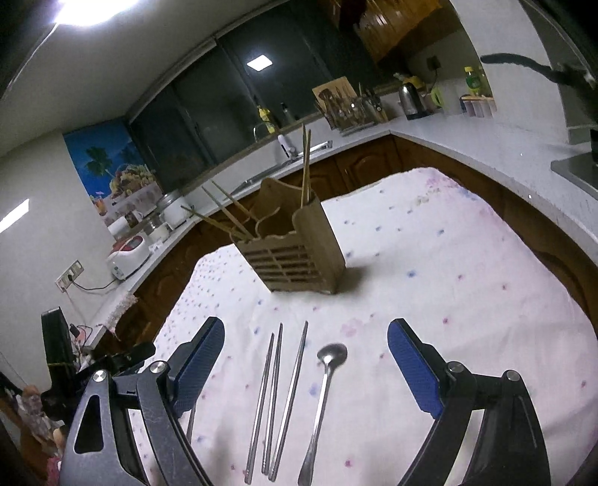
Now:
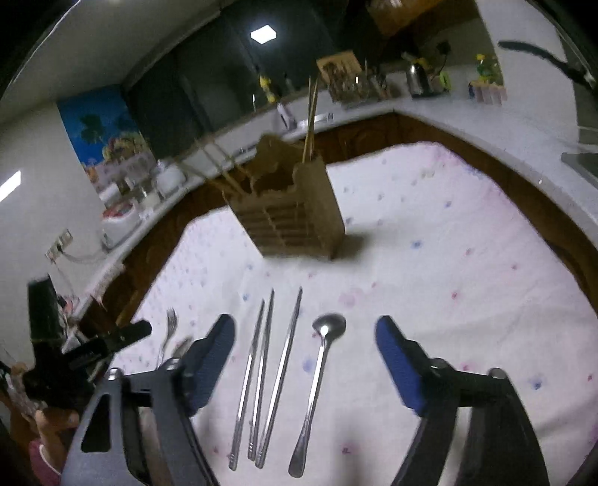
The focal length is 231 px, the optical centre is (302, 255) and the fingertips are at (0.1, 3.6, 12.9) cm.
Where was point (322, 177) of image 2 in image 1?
[320, 218]
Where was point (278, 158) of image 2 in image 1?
[279, 202]
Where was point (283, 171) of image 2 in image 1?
[285, 213]
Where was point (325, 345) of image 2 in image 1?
[329, 373]
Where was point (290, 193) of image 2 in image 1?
[291, 235]
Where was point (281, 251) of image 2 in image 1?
[287, 287]
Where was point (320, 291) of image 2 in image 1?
[324, 324]
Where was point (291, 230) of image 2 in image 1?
[295, 268]
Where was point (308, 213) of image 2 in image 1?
[309, 253]
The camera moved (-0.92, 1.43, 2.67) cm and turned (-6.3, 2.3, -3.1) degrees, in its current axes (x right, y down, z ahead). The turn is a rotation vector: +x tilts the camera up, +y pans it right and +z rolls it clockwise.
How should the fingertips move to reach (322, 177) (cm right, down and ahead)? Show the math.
In image 1: (320, 218)
Lens distortion: too large to triangulate
Depth by eye ≈ 27.6 cm
Right of the camera ≈ 2.4 cm
Down from the camera ≈ -9.9 cm
From the fingertips = (right, down, depth) - fingertips = (2.4, -9.9, 27.6) - (0.1, 3.6, 12.9) = (2.3, -13.5, 14.7) cm
Between the fingers? no
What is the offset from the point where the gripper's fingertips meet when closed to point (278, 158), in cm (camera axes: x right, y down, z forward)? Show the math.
In image 1: (279, 202)
Lens distortion: too large to triangulate
Depth by eye ≈ 30.0 cm
Right of the camera ≈ -3.4 cm
Down from the camera ≈ -13.5 cm
From the fingertips = (right, down, depth) - fingertips = (-3.4, -13.5, 30.0) - (0.1, 3.6, 12.9) = (-3.5, -17.1, 17.1) cm
Between the fingers? no
